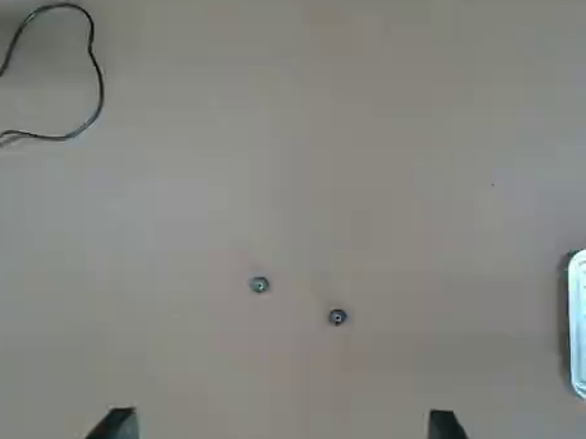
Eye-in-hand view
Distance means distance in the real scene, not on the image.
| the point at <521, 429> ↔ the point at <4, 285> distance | 71 centimetres. |
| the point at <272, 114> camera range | 66 centimetres. |
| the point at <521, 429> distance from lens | 63 centimetres. |
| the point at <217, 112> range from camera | 66 centimetres. |
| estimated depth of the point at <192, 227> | 66 centimetres. |
